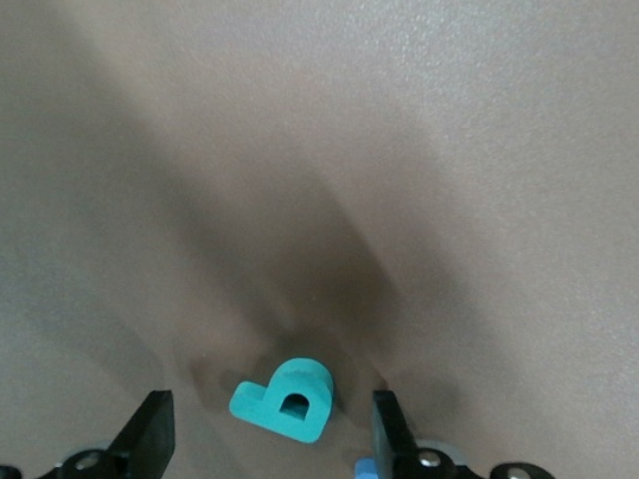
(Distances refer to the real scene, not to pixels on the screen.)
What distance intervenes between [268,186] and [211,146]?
20 mm

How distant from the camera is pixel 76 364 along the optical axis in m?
0.153

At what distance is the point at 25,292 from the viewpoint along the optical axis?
147 millimetres

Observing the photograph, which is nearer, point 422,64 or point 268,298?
point 422,64

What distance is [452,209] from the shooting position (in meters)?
0.132

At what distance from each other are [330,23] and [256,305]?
3.31 inches

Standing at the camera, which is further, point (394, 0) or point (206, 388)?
point (206, 388)

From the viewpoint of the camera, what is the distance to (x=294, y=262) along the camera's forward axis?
139 millimetres

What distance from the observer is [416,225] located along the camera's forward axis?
134 millimetres

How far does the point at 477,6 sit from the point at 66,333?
15.8cm

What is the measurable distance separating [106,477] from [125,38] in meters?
0.112

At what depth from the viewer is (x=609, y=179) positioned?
0.418 ft

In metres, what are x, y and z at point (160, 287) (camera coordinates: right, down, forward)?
(-0.050, 0.015, 0.144)

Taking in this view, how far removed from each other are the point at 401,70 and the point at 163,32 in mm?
66

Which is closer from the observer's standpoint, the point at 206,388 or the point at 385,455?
the point at 385,455

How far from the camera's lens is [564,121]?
12.4cm

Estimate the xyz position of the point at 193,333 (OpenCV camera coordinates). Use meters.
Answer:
(-0.041, 0.031, 0.148)

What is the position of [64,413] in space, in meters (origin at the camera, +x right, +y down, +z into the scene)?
(-0.091, 0.062, 0.159)

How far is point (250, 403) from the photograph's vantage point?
5.62 inches

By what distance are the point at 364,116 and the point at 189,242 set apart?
0.210ft

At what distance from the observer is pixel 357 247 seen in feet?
0.449
